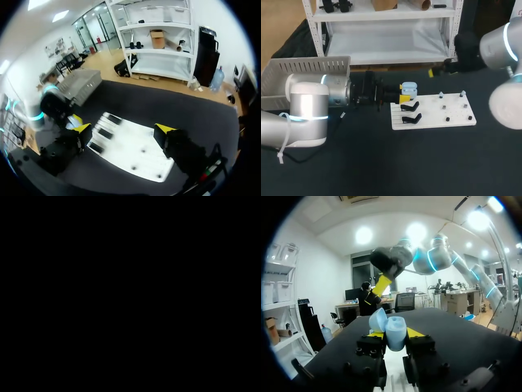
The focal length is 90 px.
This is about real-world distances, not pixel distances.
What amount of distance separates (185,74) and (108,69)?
1803 mm

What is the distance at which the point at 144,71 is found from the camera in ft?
4.93

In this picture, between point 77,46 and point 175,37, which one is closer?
point 175,37

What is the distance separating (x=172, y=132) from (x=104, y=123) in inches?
10.95

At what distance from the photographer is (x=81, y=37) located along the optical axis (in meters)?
3.02

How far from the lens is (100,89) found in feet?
1.50

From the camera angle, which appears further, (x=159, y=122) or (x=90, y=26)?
(x=90, y=26)

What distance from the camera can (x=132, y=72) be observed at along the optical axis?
67.31 inches

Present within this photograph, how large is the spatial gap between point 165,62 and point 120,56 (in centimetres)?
155.8

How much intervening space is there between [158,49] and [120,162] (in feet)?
4.29

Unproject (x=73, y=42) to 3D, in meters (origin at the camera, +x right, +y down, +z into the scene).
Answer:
(-2.561, -2.576, 3.060)

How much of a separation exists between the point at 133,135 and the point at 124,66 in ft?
5.27

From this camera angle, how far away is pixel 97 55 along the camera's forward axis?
3405 millimetres

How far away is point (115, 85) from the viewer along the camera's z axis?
0.45 meters

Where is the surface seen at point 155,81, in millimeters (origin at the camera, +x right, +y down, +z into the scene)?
(526, -246, 1462)

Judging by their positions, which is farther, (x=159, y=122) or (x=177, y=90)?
(x=177, y=90)

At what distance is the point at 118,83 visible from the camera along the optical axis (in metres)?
0.46

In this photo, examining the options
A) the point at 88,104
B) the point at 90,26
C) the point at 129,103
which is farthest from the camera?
the point at 90,26

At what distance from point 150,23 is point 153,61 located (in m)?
0.90

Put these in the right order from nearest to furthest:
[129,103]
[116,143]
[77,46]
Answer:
1. [116,143]
2. [129,103]
3. [77,46]

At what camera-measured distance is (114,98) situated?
1.283ft

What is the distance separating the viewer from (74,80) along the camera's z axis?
2.037ft

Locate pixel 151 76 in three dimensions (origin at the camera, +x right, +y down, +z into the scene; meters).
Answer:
(0.483, -0.344, 1.510)
